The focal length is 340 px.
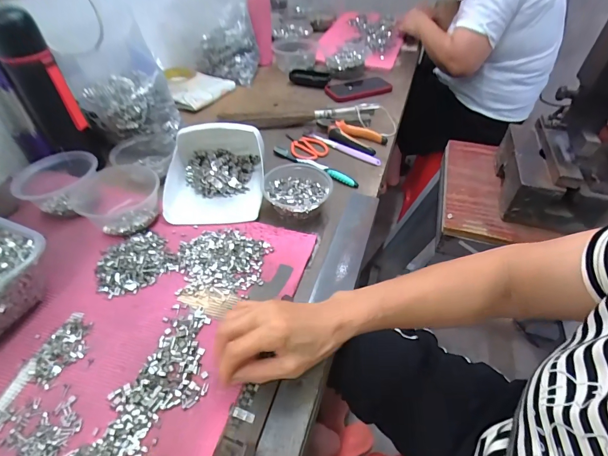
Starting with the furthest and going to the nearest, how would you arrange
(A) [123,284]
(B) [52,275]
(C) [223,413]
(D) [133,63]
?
(D) [133,63] > (B) [52,275] > (A) [123,284] > (C) [223,413]

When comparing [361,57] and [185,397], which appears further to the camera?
[361,57]

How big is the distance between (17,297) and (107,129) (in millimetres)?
330

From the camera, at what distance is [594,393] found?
225mm

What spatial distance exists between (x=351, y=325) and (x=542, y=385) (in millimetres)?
159

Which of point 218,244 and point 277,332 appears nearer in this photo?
point 277,332

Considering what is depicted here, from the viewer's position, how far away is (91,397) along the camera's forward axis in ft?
1.101

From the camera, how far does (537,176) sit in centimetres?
53.7

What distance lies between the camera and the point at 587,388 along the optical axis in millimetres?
232

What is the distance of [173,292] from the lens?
422mm

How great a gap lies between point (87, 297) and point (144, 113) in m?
0.339

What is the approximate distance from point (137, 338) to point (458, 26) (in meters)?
1.098

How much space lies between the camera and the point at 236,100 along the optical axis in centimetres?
79.1

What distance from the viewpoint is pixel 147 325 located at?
15.44 inches

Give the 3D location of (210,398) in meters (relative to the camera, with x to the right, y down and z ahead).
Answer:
(-0.093, 0.169, 0.334)

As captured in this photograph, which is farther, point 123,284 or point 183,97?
point 183,97

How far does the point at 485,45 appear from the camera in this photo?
0.924 m

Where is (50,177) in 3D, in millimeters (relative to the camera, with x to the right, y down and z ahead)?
(-440, -89, 585)

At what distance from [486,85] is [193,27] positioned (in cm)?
89.7

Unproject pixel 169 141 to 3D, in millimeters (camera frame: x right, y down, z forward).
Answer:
(-252, -163, 632)

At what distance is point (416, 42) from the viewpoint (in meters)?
1.167

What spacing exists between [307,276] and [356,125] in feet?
1.311

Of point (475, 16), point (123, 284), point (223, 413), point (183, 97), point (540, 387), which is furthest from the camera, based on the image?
point (475, 16)
